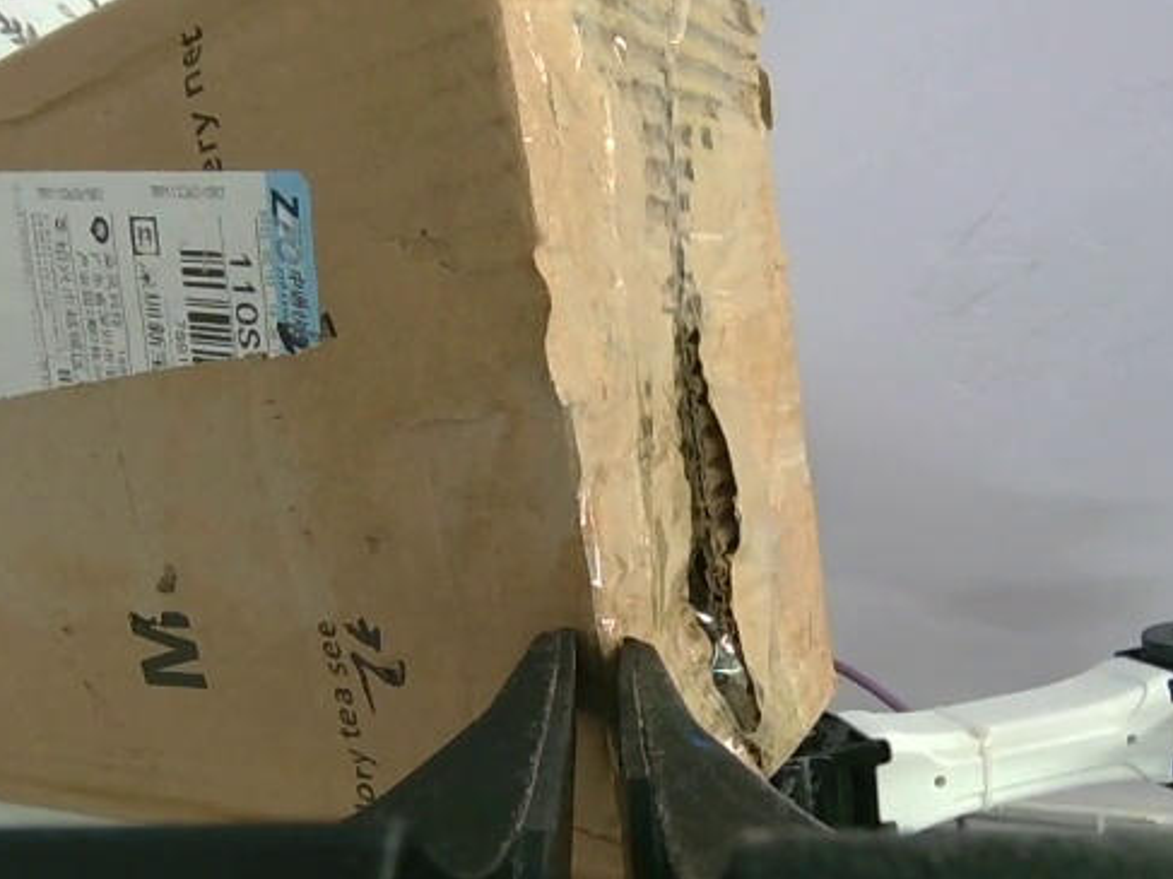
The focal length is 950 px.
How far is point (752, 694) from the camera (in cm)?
18.6
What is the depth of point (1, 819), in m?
0.27
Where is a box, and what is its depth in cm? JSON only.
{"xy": [217, 588], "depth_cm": 17.8}
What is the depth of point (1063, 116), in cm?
57.9
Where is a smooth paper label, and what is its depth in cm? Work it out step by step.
Pixel: (30, 280)
Endpoints: (87, 173), (118, 376)
Size in the image = sqrt((118 - 87)^2 + (376 - 173)^2) = 205 px
Actual size: about 3.5 cm
Depth = focal length * actual size / size in the image = 950 * 3.5 / 205 = 16.2 cm
